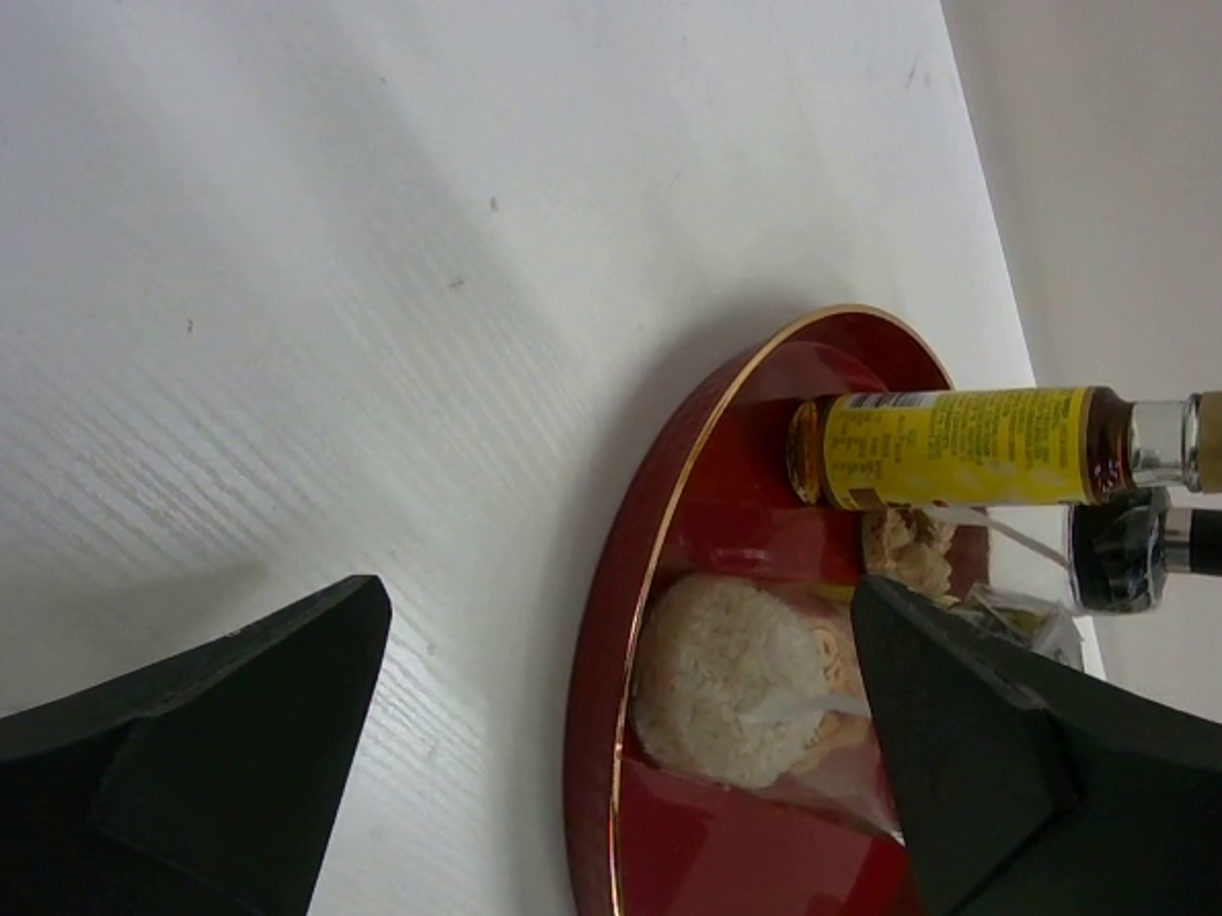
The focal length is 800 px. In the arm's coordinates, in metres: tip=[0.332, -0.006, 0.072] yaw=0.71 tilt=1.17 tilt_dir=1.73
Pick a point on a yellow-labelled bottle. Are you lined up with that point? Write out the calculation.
Yellow-labelled bottle: at (1075, 442)
Going straight down, the gripper lands at: (425, 579)
Gap right in the image ≈ 0.150 m
Gap up in the image ≈ 0.037 m
Image right, in the arm's axes = (cos(yaw), sin(yaw)) = (cos(0.71), sin(0.71)) = (0.758, 0.652)
Image up, in the arm's axes = (-sin(yaw), cos(yaw)) = (-0.652, 0.758)
Move = gap right * image right + gap up * image up = 0.150 * (0.758, 0.652) + 0.037 * (-0.652, 0.758) = (0.090, 0.126) m
Goal = tip + move = (0.332, -0.006) + (0.090, 0.126) = (0.422, 0.120) m
Distance to move = sqrt(0.090^2 + 0.126^2) = 0.155 m
Lined up (within 0.02 m)? 0.155 >= 0.02, so no
